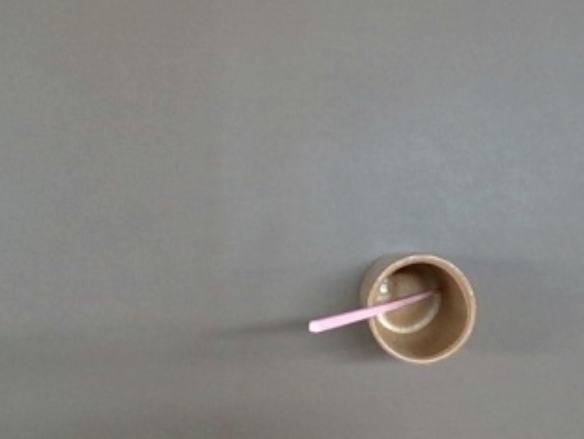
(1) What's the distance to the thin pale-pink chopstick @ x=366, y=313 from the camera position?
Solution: around 0.611 m
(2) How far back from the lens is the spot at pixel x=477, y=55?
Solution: around 0.655 m
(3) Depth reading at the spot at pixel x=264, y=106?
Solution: around 0.668 m
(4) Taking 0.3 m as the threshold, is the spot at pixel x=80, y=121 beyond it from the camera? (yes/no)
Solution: yes
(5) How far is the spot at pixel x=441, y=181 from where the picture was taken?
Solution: around 0.656 m
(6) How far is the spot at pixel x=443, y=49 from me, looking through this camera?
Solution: around 0.657 m
